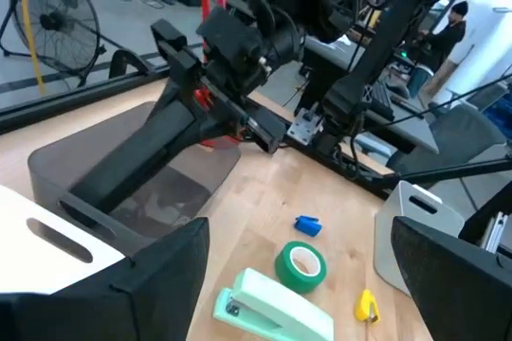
The side-to-side move that centers the gripper on the green tape roll is 2.6 cm right.
Relative to my fingers, the mint-green stapler is on my left.
Depth-wise, along the approach, the mint-green stapler lies in front of the fingers by 12.7 cm.
